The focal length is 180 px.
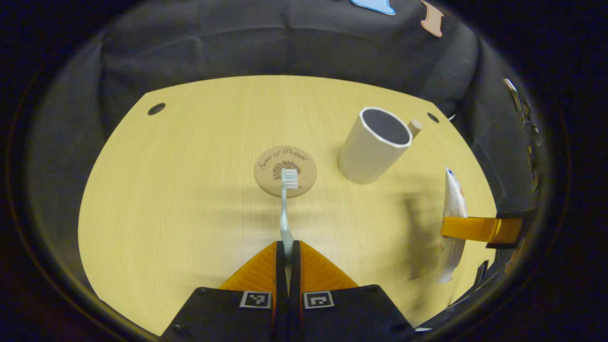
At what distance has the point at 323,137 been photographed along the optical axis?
30.7 centimetres

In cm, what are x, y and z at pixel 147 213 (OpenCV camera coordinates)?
(-24.1, 7.7, 17.4)

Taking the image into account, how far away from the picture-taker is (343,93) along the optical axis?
0.423 metres

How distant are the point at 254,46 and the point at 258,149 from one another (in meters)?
0.548

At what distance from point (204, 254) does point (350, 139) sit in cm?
26.0

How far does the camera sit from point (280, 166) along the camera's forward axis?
0.251m

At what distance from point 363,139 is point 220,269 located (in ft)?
0.833

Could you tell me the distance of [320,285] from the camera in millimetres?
80

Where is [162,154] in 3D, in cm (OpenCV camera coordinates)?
(-25.8, -3.6, 23.3)

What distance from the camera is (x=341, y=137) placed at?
314 millimetres

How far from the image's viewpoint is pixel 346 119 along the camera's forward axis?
353 millimetres

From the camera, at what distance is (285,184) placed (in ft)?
0.537

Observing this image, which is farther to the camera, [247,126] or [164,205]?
[247,126]

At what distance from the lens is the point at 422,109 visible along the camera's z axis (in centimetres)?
48.9

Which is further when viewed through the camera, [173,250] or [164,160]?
[164,160]

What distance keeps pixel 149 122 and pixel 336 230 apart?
0.481m
